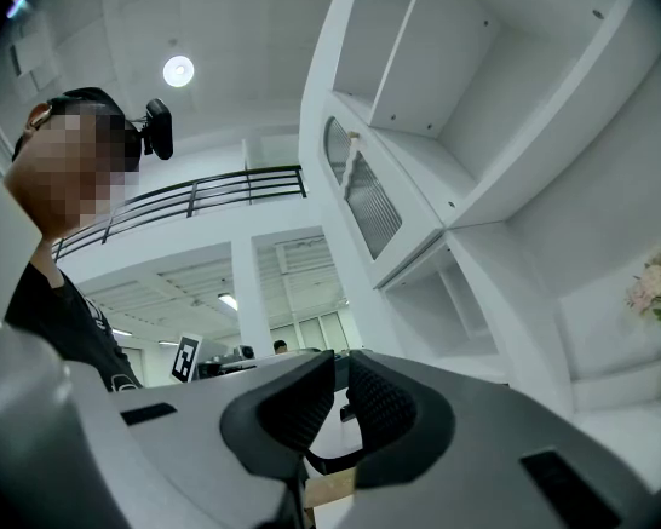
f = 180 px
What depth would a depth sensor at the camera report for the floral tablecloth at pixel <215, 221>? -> No floral tablecloth in view, so I can't say.
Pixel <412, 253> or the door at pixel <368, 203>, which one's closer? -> Pixel <412, 253>, it seems.
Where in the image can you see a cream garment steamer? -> I don't see the cream garment steamer anywhere in the frame.
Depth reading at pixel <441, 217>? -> Roughly 0.266 m.
